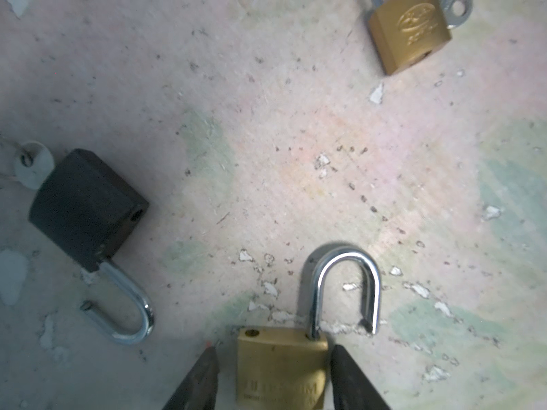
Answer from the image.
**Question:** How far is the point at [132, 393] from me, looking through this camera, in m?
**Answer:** 0.094 m

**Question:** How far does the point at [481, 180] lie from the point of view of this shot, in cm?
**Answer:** 9.1 cm

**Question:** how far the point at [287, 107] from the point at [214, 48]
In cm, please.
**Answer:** 3.4 cm

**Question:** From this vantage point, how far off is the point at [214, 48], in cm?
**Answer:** 9.1 cm

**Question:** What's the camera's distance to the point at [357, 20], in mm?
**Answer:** 90 mm

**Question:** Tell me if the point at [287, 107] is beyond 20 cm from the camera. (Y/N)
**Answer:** N

